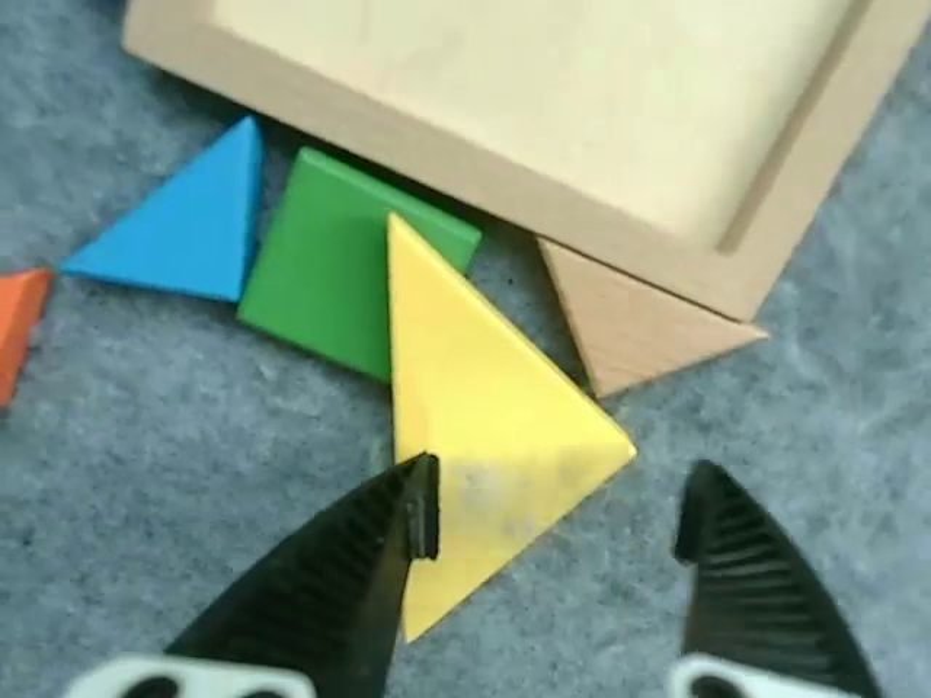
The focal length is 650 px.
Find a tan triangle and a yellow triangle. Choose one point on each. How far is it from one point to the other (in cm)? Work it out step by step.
Tan triangle: pixel (633, 327), depth: about 12.3 cm
Yellow triangle: pixel (480, 422), depth: about 12.2 cm
Offset across the image: about 3.4 cm
Depth offset = 12.3 - 12.2 = 0.1 cm
Distance = sqrt(offset across the image^2 + depth offset^2) = sqrt(3.4^2 + 0.1^2) = 3.4 cm
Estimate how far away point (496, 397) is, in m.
0.12
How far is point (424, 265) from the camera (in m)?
0.11
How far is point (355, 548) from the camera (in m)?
0.10
